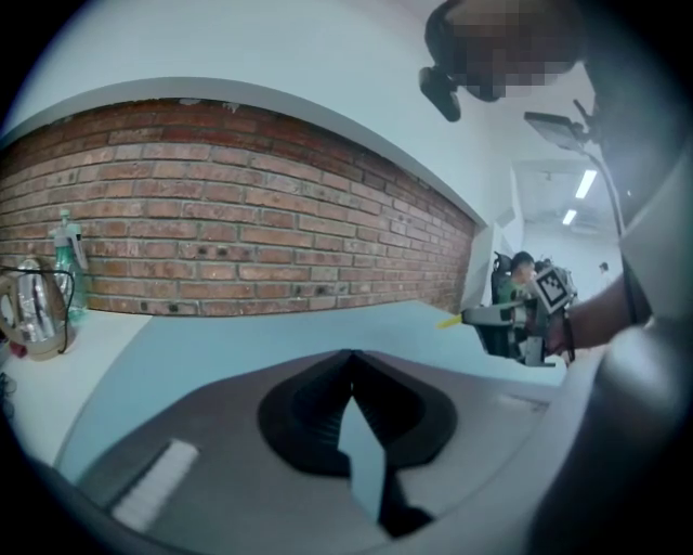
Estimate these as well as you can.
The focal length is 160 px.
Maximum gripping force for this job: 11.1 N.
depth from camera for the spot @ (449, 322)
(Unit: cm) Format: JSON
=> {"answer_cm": 25.9}
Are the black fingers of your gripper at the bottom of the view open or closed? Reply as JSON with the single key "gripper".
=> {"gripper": "closed"}
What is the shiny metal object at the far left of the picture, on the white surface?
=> An electric kettle
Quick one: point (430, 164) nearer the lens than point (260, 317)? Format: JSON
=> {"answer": false}
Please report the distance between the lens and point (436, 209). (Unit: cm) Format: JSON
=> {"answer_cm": 93.9}
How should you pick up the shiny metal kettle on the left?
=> Grip it firmly by its handle and keep it upright, in case it holds hot water.
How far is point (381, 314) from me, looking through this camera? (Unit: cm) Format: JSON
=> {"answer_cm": 69.7}
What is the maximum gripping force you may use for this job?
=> 11.1 N
